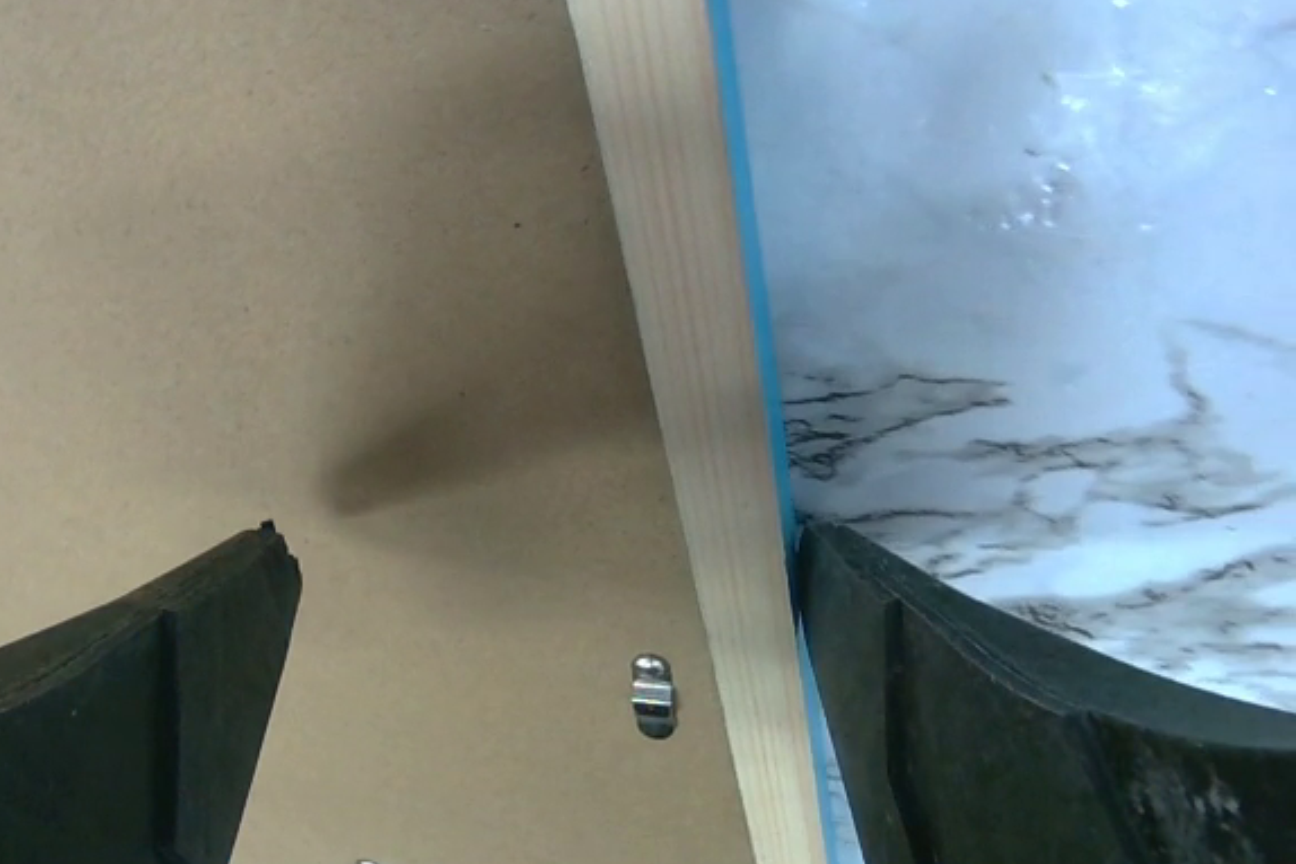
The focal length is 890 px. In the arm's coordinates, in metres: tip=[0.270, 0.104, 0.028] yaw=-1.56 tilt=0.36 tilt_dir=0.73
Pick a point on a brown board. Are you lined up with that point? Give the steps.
Brown board: at (235, 237)
Going straight down, the gripper lands at: (561, 507)
Gap right in the picture ≈ -0.053 m
Gap up in the picture ≈ 0.047 m
Picture right, in the arm's axes = (cos(yaw), sin(yaw)) = (cos(-1.56), sin(-1.56)) = (0.011, -1.000)
Picture up, in the arm's axes = (-sin(yaw), cos(yaw)) = (1.000, 0.011)
Move = gap right × picture right + gap up × picture up = -0.053 × (0.011, -1.000) + 0.047 × (1.000, 0.011) = (0.046, 0.054) m
Target = tip + move = (0.270, 0.104) + (0.046, 0.054) = (0.316, 0.158) m
Length of the move = √(0.046² + 0.054²) = 0.071 m
Lined up (within 0.02 m)? 0.071 ≥ 0.02, so no
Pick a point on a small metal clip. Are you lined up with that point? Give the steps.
Small metal clip: at (655, 700)
Going straight down, the gripper lands at: (561, 507)
Gap right in the picture ≈ 0.018 m
Gap up in the picture ≈ -0.048 m
Picture right, in the arm's axes = (cos(yaw), sin(yaw)) = (cos(-1.56), sin(-1.56)) = (0.011, -1.000)
Picture up, in the arm's axes = (-sin(yaw), cos(yaw)) = (1.000, 0.011)
Move = gap right × picture right + gap up × picture up = 0.018 × (0.011, -1.000) + (-0.048) × (1.000, 0.011) = (-0.048, -0.019) m
Target = tip + move = (0.270, 0.104) + (-0.048, -0.019) = (0.222, 0.085) m
Length of the move = √((-0.048)² + (-0.019)²) = 0.052 m
Lined up (within 0.02 m)? 0.052 ≥ 0.02, so no
